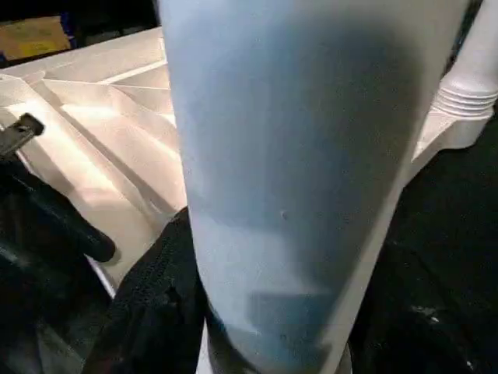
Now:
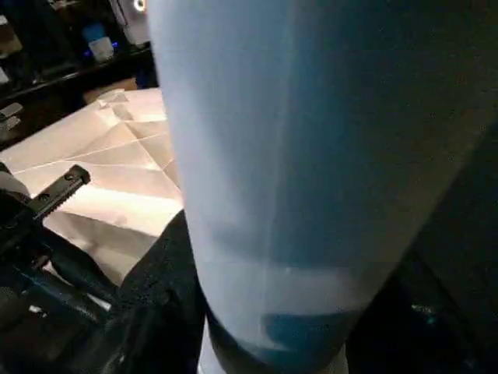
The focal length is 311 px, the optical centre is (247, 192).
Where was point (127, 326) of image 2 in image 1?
on the gripper
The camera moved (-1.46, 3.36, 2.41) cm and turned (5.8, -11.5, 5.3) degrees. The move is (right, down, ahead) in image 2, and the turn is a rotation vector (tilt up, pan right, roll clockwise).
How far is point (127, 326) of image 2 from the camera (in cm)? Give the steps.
Match in image 1: it moves with the camera, so can't triangulate
Depth ≈ 5.9 cm
